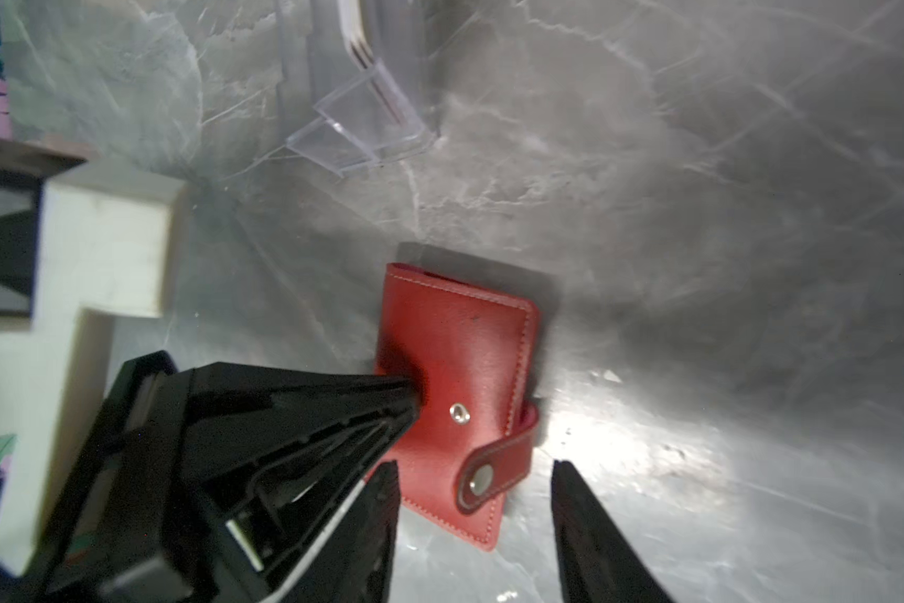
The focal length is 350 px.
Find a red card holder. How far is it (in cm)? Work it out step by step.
Position in the image: (457, 332)
Opposite edges: (441, 526), (468, 284)
Size in the image = √((468 − 441)² + (526 − 284)²) = 244 px
Actual size ≈ 10.5 cm
Distance from the camera = focal length × actual size / size in the image = 350 × 10.5 / 244 = 15.1 cm
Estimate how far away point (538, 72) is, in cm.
14.0
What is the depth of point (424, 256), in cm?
17.0
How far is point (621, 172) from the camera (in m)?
0.130
